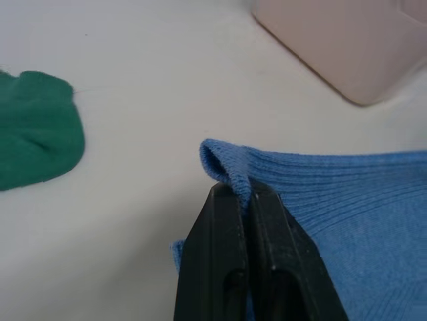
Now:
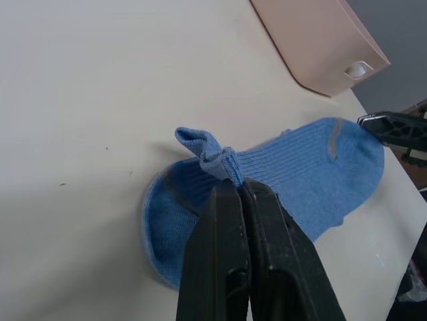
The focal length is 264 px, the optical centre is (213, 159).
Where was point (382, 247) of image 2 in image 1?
out of view
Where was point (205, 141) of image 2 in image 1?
moved
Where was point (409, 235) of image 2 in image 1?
out of view
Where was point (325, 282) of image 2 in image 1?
on the gripper
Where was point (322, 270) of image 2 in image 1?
on the gripper
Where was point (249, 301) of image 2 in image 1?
on the gripper
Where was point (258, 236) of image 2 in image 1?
on the gripper
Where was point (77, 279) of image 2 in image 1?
out of view
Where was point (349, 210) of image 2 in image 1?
out of view
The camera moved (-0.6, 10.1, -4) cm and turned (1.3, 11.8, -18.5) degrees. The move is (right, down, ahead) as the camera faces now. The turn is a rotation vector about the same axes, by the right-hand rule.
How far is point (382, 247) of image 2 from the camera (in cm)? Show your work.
Same point in image 1: out of view, so can't triangulate
Estimated depth ≈ 30.8 cm
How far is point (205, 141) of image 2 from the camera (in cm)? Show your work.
Same point in image 1: it moved, so can't triangulate
Estimated depth ≈ 11.6 cm
